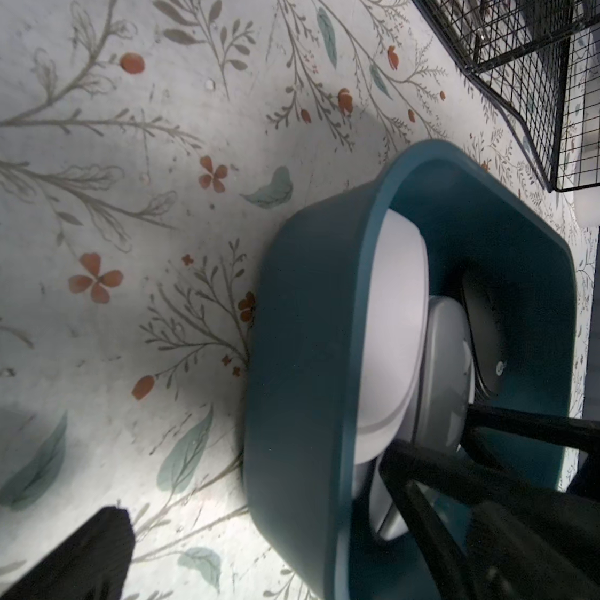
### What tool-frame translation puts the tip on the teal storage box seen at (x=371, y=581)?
right by 3.2 centimetres / down by 6.6 centimetres / forward by 2.3 centimetres

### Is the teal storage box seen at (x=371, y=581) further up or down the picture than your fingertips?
down

